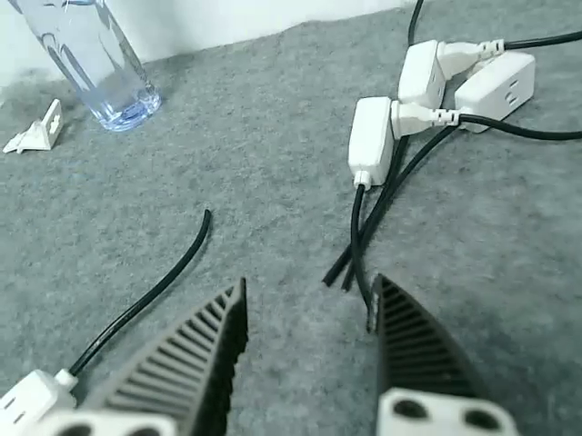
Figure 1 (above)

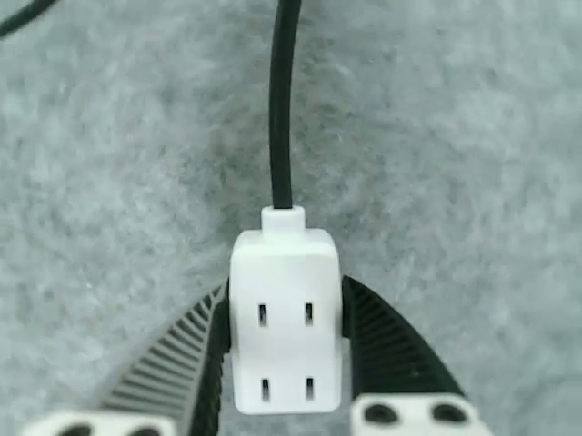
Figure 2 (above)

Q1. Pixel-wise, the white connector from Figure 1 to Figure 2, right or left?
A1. left

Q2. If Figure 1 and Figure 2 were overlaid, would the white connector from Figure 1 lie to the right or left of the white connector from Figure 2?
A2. right

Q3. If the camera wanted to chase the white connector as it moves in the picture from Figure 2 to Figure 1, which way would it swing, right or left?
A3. right

